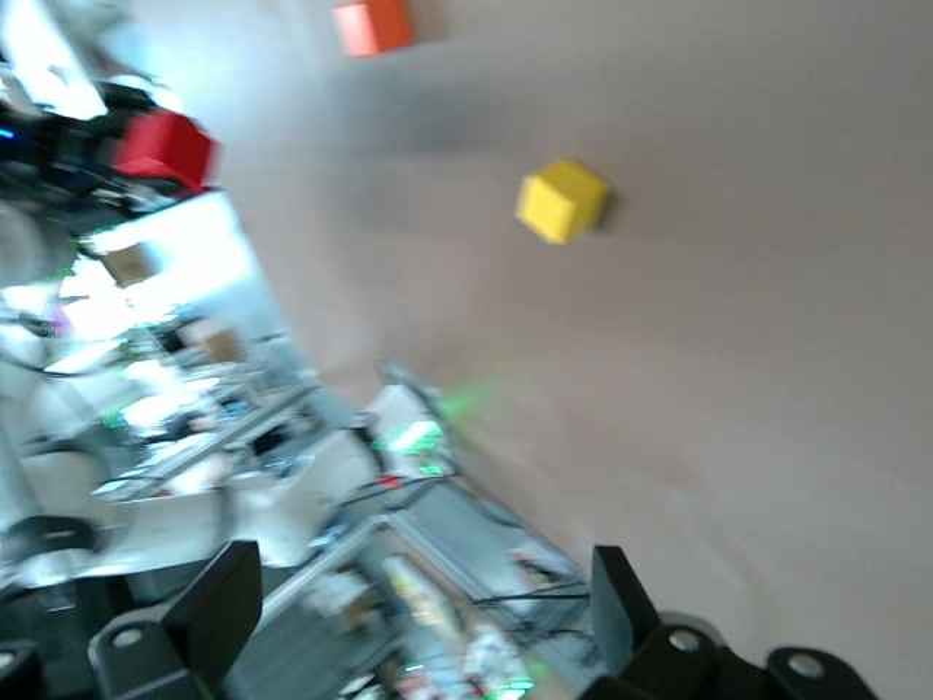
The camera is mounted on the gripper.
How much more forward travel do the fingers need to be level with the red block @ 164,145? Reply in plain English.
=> Moving straight along its axis, the tool tip reaches the level of the red block @ 164,145 after 0.305 meters.
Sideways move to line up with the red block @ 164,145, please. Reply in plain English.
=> The off-center distance of the red block @ 164,145 from the gripper centerline is 0.229 meters to the left.
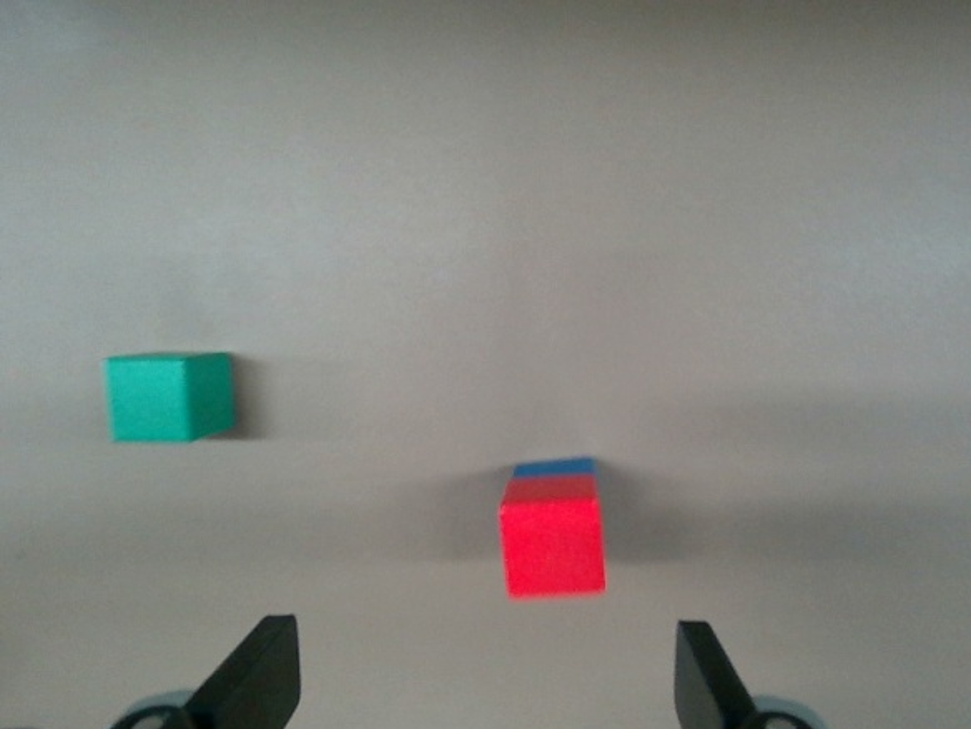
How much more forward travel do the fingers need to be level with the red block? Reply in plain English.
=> Moving straight along its axis, the tool tip reaches the level of the red block after 0.148 meters.
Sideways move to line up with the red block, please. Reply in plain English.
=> The off-center distance of the red block from the gripper centerline is 0.019 meters to the right.
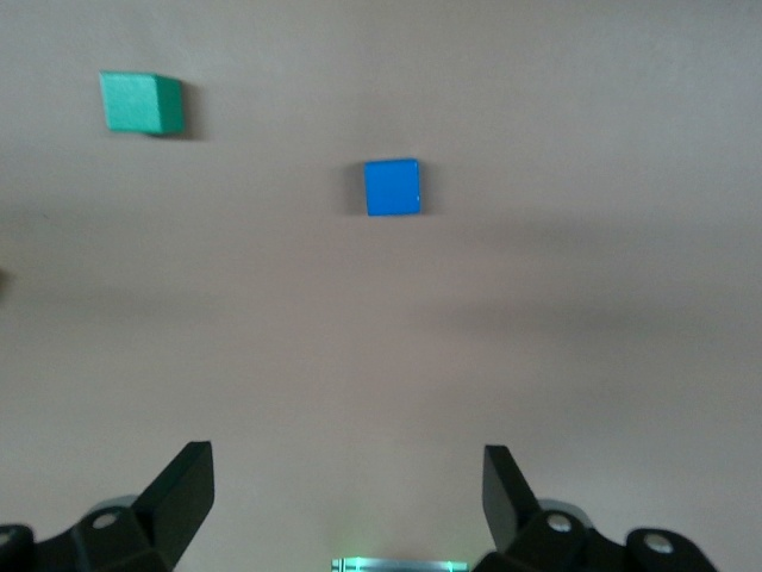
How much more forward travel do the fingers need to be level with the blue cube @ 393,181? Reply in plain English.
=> Moving straight along its axis, the tool tip reaches the level of the blue cube @ 393,181 after 0.277 meters.
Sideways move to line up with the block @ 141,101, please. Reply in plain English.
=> The off-center distance of the block @ 141,101 from the gripper centerline is 0.201 meters to the left.
